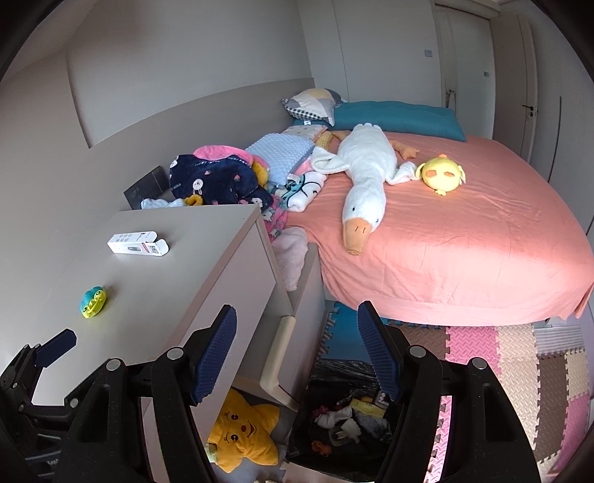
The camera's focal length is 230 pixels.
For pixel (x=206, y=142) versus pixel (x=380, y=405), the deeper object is pixel (x=206, y=142).
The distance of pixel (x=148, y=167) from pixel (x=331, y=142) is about 114.8 cm.
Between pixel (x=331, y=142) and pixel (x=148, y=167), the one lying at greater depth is pixel (x=331, y=142).
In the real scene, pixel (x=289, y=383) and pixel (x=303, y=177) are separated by 72.3 cm, point to point.
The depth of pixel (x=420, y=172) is 86.3 cm.
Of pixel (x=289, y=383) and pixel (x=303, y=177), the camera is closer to pixel (x=289, y=383).
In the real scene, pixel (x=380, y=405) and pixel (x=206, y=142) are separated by 122.5 cm, point to point.
